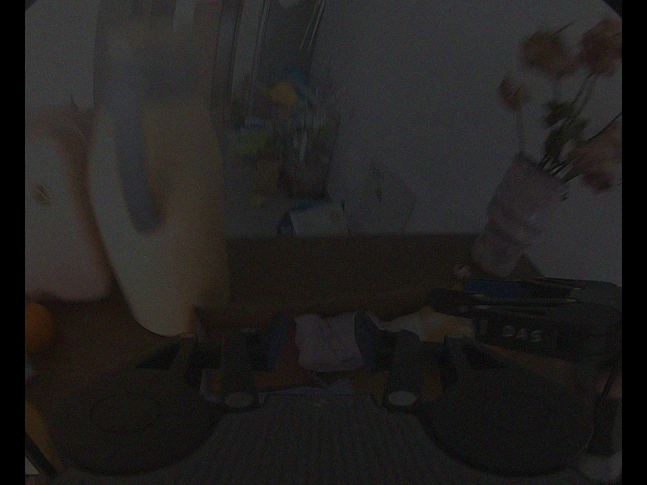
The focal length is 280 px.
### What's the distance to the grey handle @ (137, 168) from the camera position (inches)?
5.2 in

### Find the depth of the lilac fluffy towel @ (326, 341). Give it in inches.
10.3 in

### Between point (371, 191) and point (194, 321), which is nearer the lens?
Point (194, 321)

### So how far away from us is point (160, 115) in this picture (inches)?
6.1 in

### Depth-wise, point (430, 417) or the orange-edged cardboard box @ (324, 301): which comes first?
Point (430, 417)

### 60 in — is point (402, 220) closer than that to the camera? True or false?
True

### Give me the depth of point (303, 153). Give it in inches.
73.4 in

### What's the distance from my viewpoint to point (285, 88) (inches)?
80.8 in

